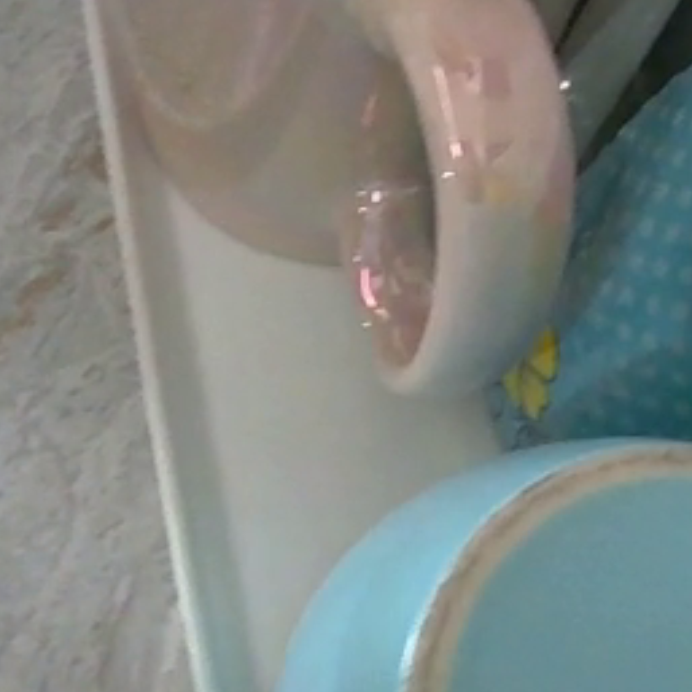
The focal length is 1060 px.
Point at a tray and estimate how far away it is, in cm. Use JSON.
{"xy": [286, 453], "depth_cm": 20.9}
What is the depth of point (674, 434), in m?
0.157
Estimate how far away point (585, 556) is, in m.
0.105
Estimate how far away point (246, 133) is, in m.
0.183
